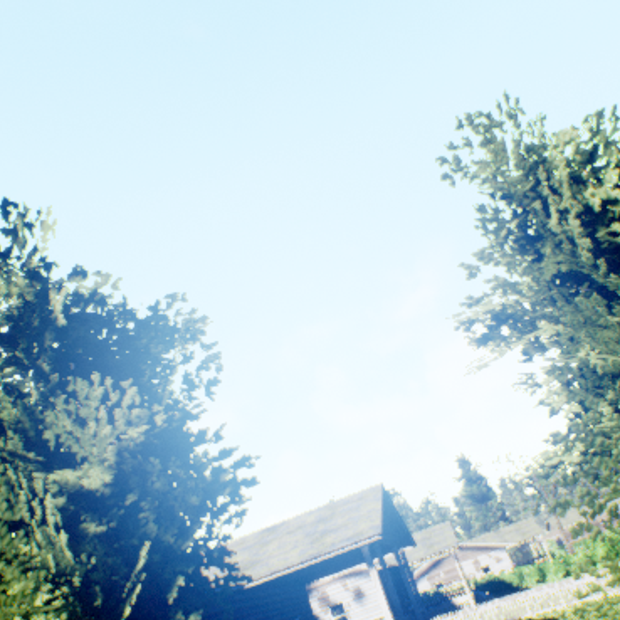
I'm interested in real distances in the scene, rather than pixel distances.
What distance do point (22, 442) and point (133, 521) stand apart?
54.3 inches

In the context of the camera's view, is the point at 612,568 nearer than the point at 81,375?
Yes

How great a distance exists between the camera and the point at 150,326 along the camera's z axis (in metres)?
6.62

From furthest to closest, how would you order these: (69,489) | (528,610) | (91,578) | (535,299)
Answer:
(528,610) > (535,299) > (69,489) > (91,578)

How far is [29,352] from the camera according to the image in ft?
20.1

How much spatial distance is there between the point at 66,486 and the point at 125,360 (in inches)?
99.6

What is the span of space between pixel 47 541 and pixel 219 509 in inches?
60.2

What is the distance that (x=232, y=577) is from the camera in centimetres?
552

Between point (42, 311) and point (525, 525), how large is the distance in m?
70.6

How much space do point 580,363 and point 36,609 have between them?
5.02 m

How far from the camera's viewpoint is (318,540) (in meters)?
16.4

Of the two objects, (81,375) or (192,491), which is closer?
(192,491)

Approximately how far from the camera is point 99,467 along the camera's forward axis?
16.1ft

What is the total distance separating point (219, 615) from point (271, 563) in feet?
7.07

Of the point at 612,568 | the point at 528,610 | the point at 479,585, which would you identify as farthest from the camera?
the point at 479,585

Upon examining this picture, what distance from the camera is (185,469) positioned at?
5.52 meters

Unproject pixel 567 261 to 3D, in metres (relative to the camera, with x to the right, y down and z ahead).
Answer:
(2.42, -0.43, 5.07)

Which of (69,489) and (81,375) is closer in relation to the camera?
(69,489)

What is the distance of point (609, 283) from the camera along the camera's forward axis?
486 cm

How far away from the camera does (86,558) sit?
516 centimetres

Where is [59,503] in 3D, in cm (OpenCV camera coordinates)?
(-233, 182, 491)

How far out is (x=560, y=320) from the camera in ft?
19.2

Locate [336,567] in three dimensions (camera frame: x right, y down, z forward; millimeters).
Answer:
(1107, 10769, 21429)
